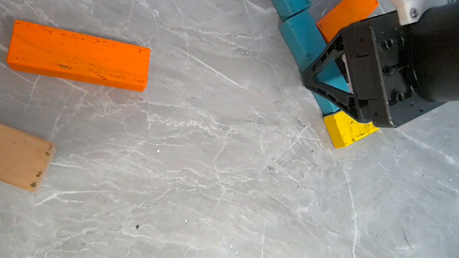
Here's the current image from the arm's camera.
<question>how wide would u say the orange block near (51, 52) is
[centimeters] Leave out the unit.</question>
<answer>3.1</answer>
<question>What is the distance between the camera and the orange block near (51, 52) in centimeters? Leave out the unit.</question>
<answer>21.2</answer>
